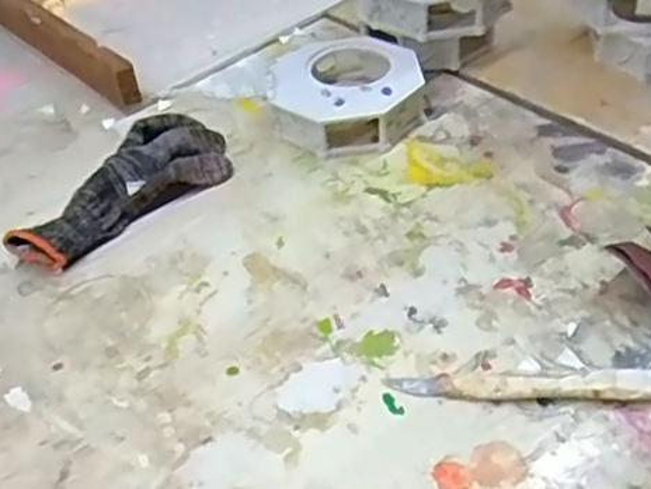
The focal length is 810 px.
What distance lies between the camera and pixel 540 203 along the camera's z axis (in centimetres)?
54.8

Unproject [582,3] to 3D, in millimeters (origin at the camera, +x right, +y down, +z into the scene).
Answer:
(202, -189, 639)

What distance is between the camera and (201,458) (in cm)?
41.6

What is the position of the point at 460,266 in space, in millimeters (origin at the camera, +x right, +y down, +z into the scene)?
(85, 14, 508)

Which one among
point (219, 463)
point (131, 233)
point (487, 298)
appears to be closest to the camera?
point (219, 463)

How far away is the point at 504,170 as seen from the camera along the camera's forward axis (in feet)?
1.882

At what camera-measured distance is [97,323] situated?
497mm

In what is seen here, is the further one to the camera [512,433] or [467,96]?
[467,96]

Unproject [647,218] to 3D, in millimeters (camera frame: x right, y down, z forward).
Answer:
(209, -17, 527)

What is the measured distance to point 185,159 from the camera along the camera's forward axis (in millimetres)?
583

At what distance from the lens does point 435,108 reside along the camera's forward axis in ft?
2.096

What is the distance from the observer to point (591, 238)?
0.518 meters

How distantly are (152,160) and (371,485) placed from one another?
0.294m

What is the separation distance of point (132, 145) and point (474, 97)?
0.885 ft

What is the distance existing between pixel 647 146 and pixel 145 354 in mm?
371

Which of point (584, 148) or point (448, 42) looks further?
point (448, 42)

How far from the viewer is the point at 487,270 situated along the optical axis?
1.655 feet

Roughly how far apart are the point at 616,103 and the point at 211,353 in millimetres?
368

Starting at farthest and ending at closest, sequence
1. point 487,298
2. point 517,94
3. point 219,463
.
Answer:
point 517,94 > point 487,298 > point 219,463

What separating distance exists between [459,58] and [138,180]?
0.295m

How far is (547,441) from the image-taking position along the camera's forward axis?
409mm

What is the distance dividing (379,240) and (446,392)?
0.131m

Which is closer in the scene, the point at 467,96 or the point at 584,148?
the point at 584,148
